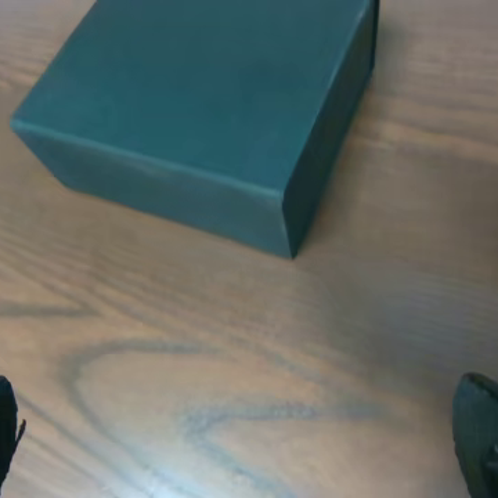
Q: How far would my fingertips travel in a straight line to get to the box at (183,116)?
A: It's 21.1 centimetres.
